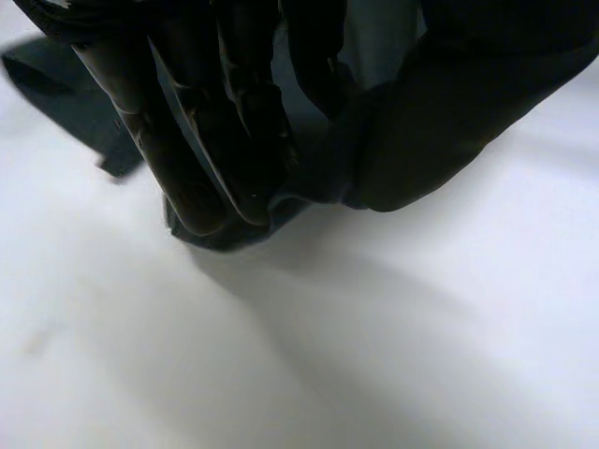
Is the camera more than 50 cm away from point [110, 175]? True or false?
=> false
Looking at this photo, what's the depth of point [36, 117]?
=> about 35.8 cm
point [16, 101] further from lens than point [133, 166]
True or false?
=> true
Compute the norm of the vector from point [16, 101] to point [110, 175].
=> about 16.4 cm
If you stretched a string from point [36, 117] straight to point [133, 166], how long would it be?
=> about 13.6 cm
